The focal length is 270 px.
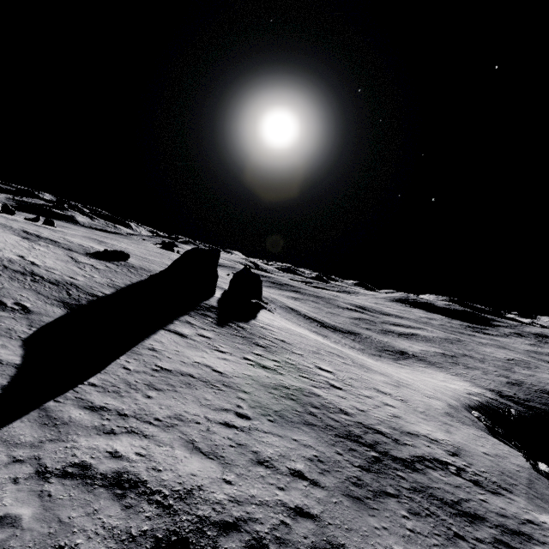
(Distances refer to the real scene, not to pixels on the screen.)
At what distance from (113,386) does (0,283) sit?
11888 mm

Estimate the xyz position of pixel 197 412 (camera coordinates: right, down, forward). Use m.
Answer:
(-3.20, 5.74, 11.45)

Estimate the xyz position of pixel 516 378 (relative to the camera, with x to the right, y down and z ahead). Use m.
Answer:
(61.96, 26.65, 70.19)

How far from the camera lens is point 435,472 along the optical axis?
1245 cm

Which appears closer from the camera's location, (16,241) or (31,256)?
(31,256)

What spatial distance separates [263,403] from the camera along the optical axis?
1365 centimetres

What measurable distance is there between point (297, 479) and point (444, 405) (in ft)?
72.3

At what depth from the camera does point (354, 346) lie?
6594 centimetres

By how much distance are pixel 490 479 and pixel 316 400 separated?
8.88m

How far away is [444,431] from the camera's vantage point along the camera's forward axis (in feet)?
56.6

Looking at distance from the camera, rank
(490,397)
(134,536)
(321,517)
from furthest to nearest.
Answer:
(490,397) → (321,517) → (134,536)

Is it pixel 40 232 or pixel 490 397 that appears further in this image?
pixel 490 397

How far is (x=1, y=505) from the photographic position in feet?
20.0

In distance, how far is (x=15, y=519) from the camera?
19.4ft

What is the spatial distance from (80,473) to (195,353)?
31.8 feet

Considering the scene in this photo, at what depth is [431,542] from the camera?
8.62 m

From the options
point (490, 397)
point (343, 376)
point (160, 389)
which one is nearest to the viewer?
point (160, 389)

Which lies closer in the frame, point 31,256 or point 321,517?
point 321,517

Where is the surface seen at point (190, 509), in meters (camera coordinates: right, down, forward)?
(-2.21, 6.21, 7.24)

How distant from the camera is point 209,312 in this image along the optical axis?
27.9 metres

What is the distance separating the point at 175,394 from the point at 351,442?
8.35 m

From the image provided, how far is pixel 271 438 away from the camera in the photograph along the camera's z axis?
11188 millimetres

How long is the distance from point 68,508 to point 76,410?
3.78m
